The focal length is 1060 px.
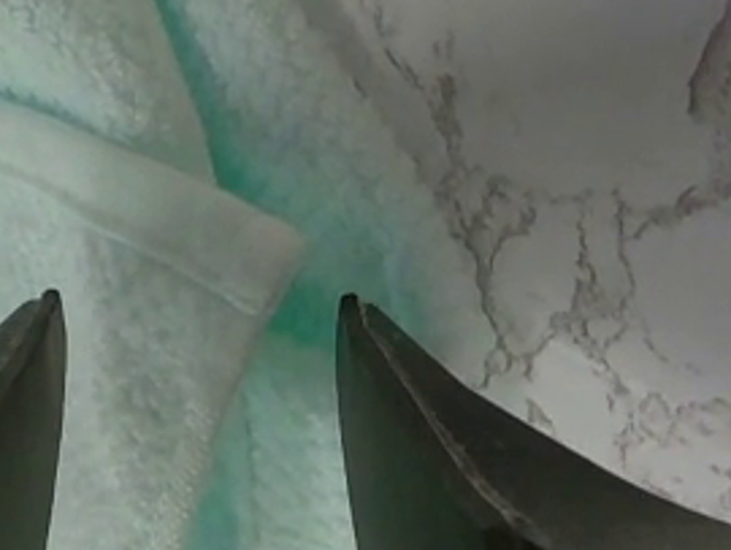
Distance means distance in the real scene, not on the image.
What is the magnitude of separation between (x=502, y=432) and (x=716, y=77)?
5.4 centimetres

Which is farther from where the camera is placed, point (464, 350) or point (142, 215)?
point (464, 350)

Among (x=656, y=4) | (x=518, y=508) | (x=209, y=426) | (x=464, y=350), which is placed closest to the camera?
(x=518, y=508)

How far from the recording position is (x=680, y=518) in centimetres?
8.1

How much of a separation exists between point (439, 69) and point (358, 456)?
0.054 meters

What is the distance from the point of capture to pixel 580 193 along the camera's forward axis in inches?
5.72

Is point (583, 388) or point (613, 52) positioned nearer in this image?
point (613, 52)

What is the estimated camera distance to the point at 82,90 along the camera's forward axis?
0.150 metres

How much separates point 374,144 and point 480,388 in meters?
0.045

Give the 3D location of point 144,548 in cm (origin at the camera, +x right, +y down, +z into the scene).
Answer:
(-3.3, 4.1, 15.9)

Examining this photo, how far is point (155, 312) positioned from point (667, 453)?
0.075 m

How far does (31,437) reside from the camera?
117 mm

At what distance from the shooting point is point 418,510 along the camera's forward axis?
9.7 centimetres

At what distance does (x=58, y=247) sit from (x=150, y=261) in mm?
20

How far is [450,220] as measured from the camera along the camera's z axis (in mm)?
160

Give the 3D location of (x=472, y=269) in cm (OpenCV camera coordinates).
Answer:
(1.5, -0.1, 16.2)

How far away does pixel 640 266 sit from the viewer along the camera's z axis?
14.6cm

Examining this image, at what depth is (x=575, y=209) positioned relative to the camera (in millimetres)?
147

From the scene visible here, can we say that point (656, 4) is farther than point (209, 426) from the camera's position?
No

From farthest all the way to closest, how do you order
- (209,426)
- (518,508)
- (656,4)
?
(209,426) > (656,4) > (518,508)

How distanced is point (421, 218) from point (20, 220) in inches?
2.51

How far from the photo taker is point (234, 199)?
0.148 meters

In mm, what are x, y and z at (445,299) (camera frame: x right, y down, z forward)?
(12, 3, 164)
